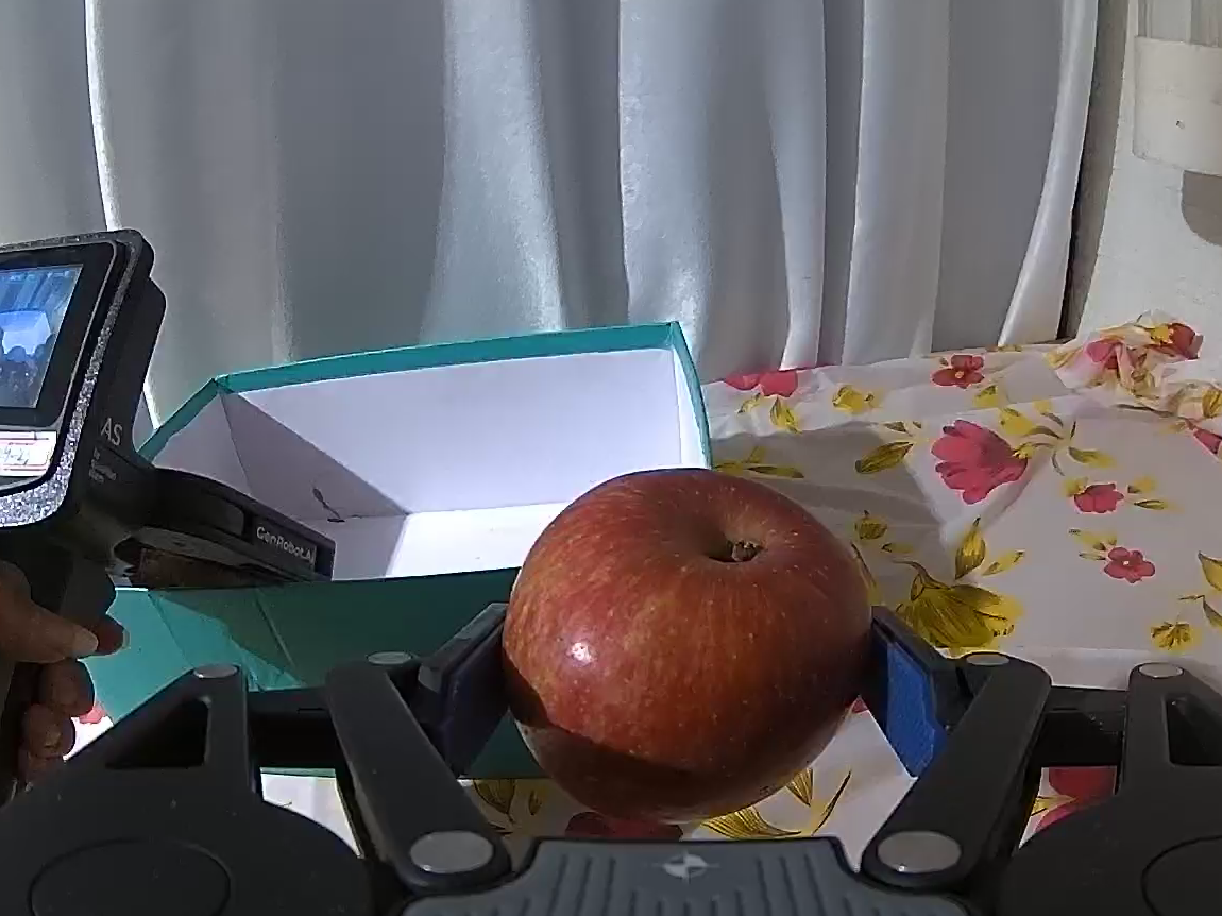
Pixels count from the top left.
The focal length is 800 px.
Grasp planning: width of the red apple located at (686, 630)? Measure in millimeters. about 54mm
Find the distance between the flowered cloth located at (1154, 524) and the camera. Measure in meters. about 0.406m
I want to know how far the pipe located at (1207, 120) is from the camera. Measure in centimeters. about 36.8cm
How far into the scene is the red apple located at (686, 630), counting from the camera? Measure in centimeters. about 10.4cm
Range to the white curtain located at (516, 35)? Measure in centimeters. about 43.0cm
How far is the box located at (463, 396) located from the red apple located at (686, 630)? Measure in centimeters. about 35.3cm
